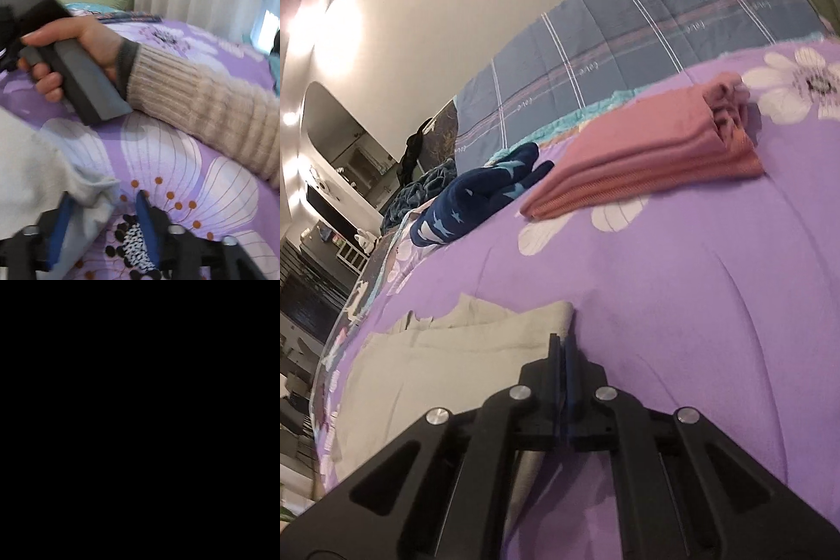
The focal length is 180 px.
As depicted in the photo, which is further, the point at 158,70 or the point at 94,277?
the point at 158,70

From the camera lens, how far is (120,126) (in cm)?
16.4

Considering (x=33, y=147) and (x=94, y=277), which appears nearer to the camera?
(x=94, y=277)

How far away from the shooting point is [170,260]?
0.065 m

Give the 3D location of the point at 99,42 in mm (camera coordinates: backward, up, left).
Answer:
(-134, 82, 30)

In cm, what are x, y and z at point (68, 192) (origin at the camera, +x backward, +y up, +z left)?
(-10.3, -3.2, 4.3)

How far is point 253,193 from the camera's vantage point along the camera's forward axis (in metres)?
0.137

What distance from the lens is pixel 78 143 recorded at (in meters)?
0.146

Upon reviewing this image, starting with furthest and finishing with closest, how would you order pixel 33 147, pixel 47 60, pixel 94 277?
pixel 47 60 → pixel 33 147 → pixel 94 277

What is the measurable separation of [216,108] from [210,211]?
0.081m

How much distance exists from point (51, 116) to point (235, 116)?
16.7 cm

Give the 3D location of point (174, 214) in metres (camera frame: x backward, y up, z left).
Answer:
(-0.117, -0.051, -0.025)

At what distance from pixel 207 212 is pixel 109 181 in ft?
0.247

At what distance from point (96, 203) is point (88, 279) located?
5.1cm

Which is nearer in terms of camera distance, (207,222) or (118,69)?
(207,222)

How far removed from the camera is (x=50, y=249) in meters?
0.059

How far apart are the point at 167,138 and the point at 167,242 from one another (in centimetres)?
10.1

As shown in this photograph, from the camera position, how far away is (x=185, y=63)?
0.484 feet

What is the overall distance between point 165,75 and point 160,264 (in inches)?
5.26

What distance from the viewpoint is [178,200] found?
4.91 inches

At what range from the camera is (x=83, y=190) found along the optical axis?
0.101 m

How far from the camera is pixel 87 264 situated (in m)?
0.090

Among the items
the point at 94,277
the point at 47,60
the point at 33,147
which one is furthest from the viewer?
the point at 47,60
